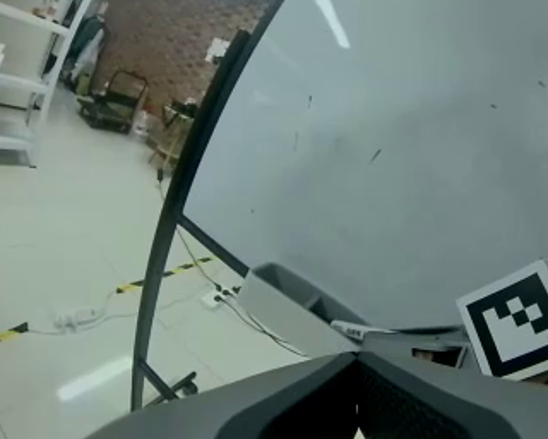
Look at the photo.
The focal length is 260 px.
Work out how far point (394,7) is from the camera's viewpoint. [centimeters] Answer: About 26 cm from the camera.
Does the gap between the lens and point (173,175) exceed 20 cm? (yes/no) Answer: yes
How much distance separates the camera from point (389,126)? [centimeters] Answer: Estimated at 28 cm.
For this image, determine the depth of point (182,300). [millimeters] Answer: Roughly 1508 mm.
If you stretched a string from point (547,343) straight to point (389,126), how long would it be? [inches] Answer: They're about 11 in apart.
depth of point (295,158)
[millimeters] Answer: That's 355 mm.
